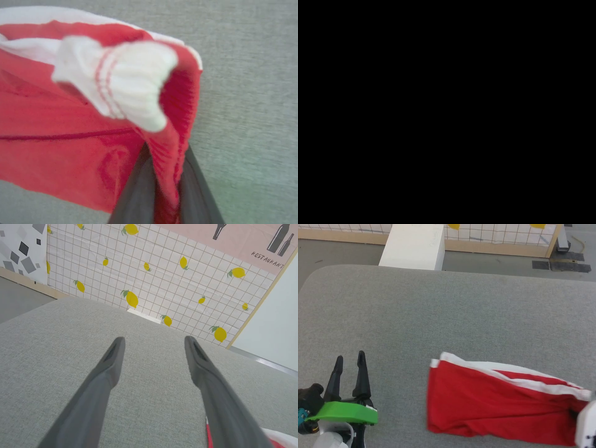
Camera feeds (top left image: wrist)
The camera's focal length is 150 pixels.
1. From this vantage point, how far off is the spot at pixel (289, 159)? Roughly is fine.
0.08 meters
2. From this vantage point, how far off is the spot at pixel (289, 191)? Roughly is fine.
0.08 meters
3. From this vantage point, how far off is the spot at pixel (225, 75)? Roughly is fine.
0.09 meters
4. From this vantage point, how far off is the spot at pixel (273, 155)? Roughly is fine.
0.08 meters
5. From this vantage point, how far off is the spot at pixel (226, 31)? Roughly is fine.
0.09 meters
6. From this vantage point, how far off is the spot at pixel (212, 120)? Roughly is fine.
0.09 meters
